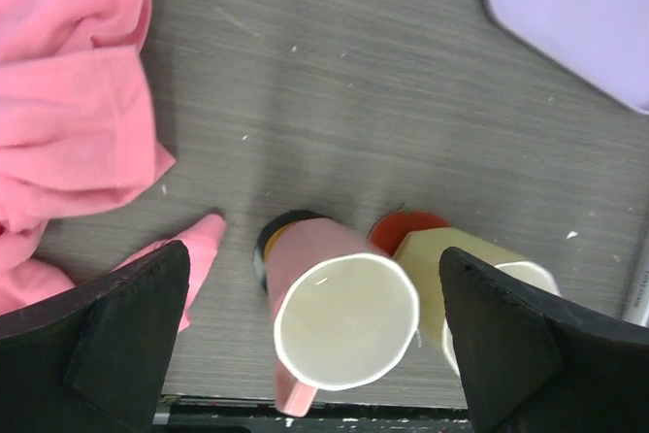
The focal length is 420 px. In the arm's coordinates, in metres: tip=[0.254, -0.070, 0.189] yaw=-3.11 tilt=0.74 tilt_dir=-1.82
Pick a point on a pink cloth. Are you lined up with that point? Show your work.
Pink cloth: at (35, 149)
Spot straight below the gripper: (258, 187)
Offset right in the image ≈ -0.132 m
Offset up in the image ≈ 0.032 m
Image right, in the arm's axes = (cos(yaw), sin(yaw)) = (cos(-3.11), sin(-3.11)) = (-1.000, -0.032)
Image up, in the arm's axes = (-sin(yaw), cos(yaw)) = (0.032, -1.000)
Move = offset right × image right + offset up × image up = -0.132 × (-1.000, -0.032) + 0.032 × (0.032, -1.000) = (0.133, -0.028) m
Target = tip + move = (0.254, -0.070) + (0.133, -0.028) = (0.387, -0.098) m
Length of the move = √(0.133² + (-0.028)²) = 0.136 m
Lined up (within 0.02 m)? 0.136 ≥ 0.02, so no
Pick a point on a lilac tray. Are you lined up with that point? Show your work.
Lilac tray: at (623, 20)
Spot straight below the gripper: (258, 187)
Offset right in the image ≈ 0.310 m
Offset up in the image ≈ 0.135 m
Image right, in the arm's axes = (cos(yaw), sin(yaw)) = (cos(-3.11), sin(-3.11)) = (-1.000, -0.032)
Image up, in the arm's axes = (-sin(yaw), cos(yaw)) = (0.032, -1.000)
Move = offset right × image right + offset up × image up = 0.310 × (-1.000, -0.032) + 0.135 × (0.032, -1.000) = (-0.306, -0.145) m
Target = tip + move = (0.254, -0.070) + (-0.306, -0.145) = (-0.052, -0.215) m
Length of the move = √((-0.306)² + (-0.145)²) = 0.339 m
Lined up (within 0.02 m)? 0.339 ≥ 0.02, so no
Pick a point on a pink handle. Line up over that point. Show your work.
Pink handle: at (294, 394)
Spot straight below the gripper: (258, 187)
Offset right in the image ≈ 0.007 m
Offset up in the image ≈ -0.111 m
Image right, in the arm's axes = (cos(yaw), sin(yaw)) = (cos(-3.11), sin(-3.11)) = (-1.000, -0.032)
Image up, in the arm's axes = (-sin(yaw), cos(yaw)) = (0.032, -1.000)
Move = offset right × image right + offset up × image up = 0.007 × (-1.000, -0.032) + (-0.111) × (0.032, -1.000) = (-0.011, 0.111) m
Target = tip + move = (0.254, -0.070) + (-0.011, 0.111) = (0.243, 0.041) m
Length of the move = √((-0.011)² + 0.111²) = 0.112 m
Lined up already (within 0.02 m)? 0.112 ≥ 0.02, so no
